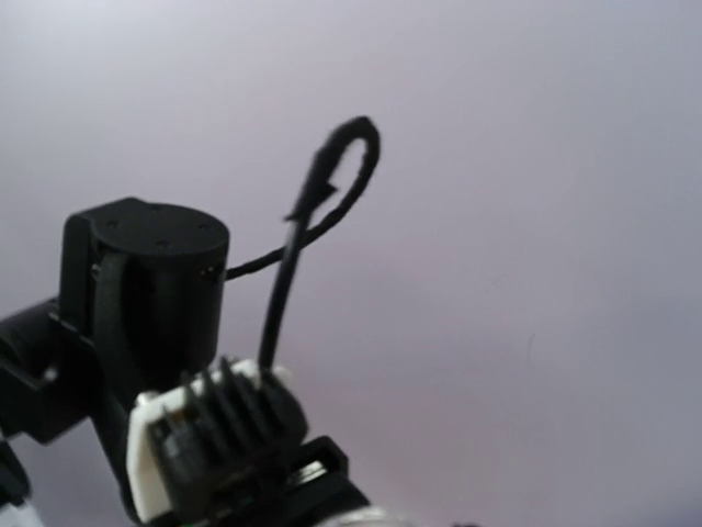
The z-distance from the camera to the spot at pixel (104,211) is 22 centimeters.
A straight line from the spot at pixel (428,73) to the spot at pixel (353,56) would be 7 centimeters long.
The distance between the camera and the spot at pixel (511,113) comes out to 49 centimeters.
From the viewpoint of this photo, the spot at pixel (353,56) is 47 centimeters away.
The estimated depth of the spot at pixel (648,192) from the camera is 52 centimeters.
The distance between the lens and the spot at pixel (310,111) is 48 centimeters.
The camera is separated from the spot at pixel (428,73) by 48 centimeters.
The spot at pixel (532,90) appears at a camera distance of 49 centimeters.
